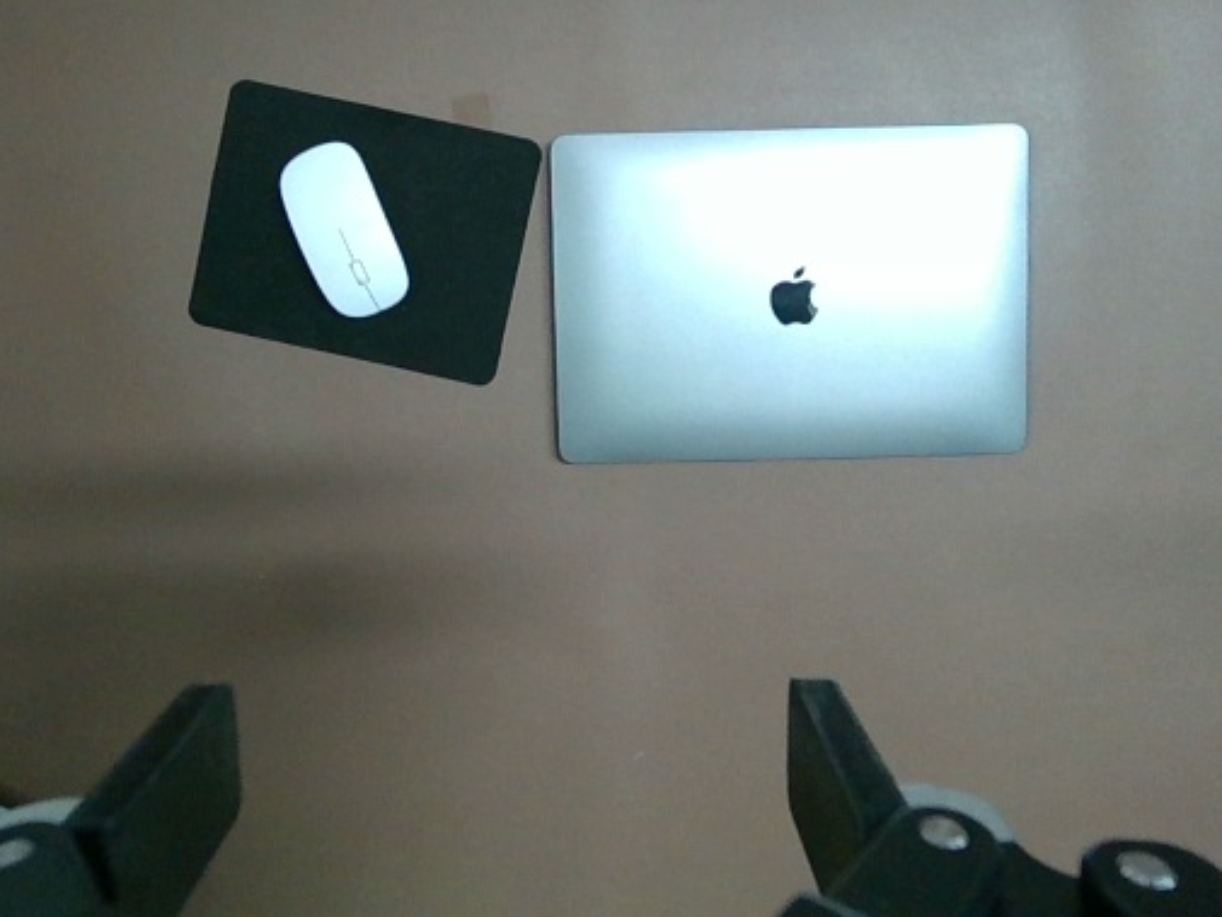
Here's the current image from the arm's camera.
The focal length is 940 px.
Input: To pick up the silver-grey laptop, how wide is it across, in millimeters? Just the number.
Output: 209
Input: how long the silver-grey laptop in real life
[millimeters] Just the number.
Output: 303
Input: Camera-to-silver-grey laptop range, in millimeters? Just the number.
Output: 603
